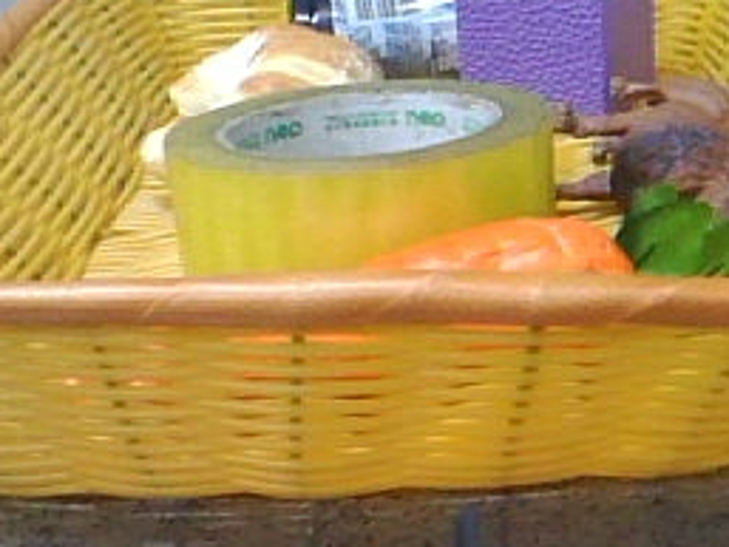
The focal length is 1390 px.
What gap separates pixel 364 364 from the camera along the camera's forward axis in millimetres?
274

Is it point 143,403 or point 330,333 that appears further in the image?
point 143,403

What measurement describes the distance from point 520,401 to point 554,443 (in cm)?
1.9

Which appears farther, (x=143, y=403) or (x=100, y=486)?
(x=100, y=486)

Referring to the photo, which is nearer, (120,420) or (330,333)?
(330,333)

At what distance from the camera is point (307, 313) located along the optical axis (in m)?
0.26

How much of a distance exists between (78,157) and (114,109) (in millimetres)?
50

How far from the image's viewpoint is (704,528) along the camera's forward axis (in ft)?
0.97

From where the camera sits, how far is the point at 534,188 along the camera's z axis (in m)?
0.37

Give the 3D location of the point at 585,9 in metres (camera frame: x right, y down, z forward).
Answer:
(0.080, -0.095, 0.504)

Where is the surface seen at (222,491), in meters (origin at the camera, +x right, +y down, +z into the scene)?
(-0.032, 0.049, 0.315)

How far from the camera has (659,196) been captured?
0.36 meters

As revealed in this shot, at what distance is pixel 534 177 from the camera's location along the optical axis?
36.9cm

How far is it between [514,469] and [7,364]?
4.30 inches

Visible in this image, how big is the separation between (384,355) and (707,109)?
9.41 inches

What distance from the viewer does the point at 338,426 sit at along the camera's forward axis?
0.29 m

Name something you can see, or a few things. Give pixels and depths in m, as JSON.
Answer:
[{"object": "purple block", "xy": [557, 15], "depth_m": 0.511}, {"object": "bread roll", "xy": [270, 66], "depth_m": 0.483}, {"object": "tape", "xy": [355, 168], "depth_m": 0.347}, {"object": "yellow basket", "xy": [367, 386], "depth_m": 0.279}]

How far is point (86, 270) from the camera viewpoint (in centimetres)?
43.9
